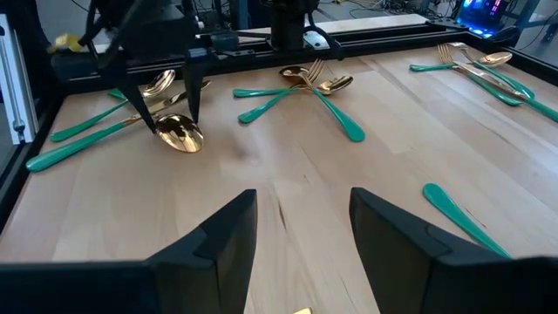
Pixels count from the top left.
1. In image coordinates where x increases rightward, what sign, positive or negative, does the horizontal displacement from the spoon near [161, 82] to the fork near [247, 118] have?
Positive.
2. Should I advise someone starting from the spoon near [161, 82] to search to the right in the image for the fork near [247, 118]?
Yes.
